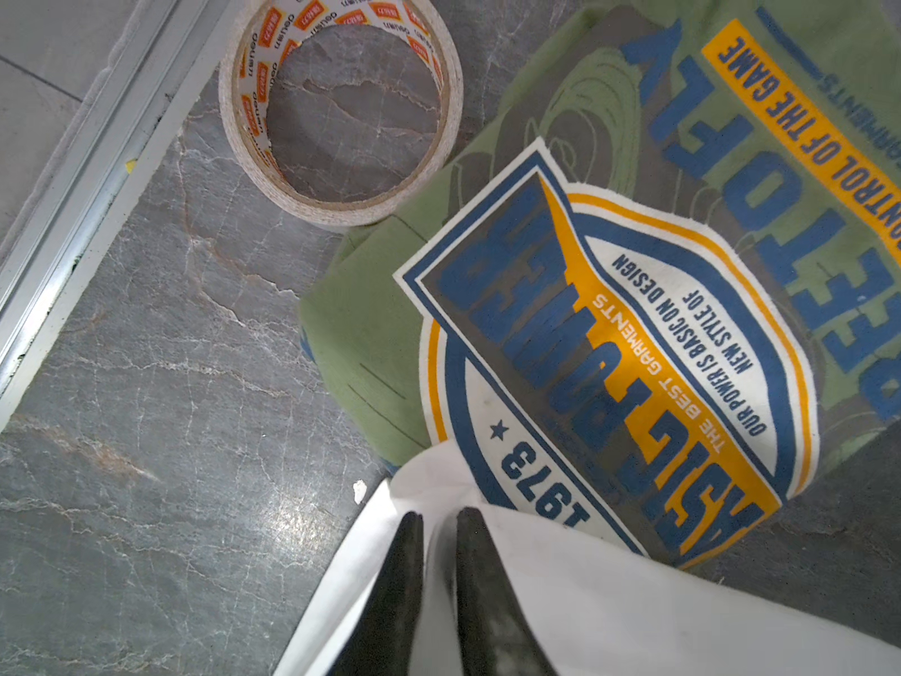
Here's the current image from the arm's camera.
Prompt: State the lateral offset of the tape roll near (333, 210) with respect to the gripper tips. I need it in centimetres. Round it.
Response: 4cm left, roughly.

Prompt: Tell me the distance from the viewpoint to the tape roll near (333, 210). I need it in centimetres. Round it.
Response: Approximately 14cm.

